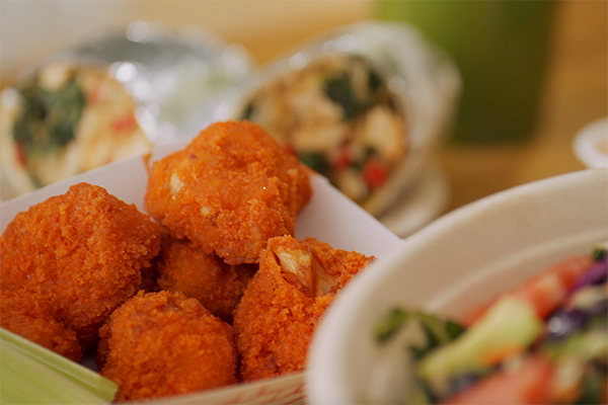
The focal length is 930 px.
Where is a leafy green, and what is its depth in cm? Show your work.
Location: (49, 116)
Edges: (22, 146), (77, 83)
Span in the image = √((77 - 22)² + (146 - 83)²) = 84 px
True span ≈ 3.4 cm
Depth = focal length · true span / span in the image = 930 · 3.4 / 84 = 37.6 cm
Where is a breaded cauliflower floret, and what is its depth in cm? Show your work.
Location: (228, 190)
Edges: (145, 196), (309, 186)
Span in the image = √((309 - 145)² + (196 - 186)²) = 164 px
True span ≈ 4.1 cm
Depth = focal length · true span / span in the image = 930 · 4.1 / 164 = 23.2 cm
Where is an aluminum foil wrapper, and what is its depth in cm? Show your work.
Location: (359, 106)
Edges: (239, 98), (452, 114)
Span in the image = √((452 - 239)² + (114 - 98)²) = 214 px
True span ≈ 8.6 cm
Depth = focal length · true span / span in the image = 930 · 8.6 / 214 = 37.4 cm
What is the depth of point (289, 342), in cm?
21.5
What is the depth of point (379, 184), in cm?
36.5
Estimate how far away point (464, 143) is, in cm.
45.1
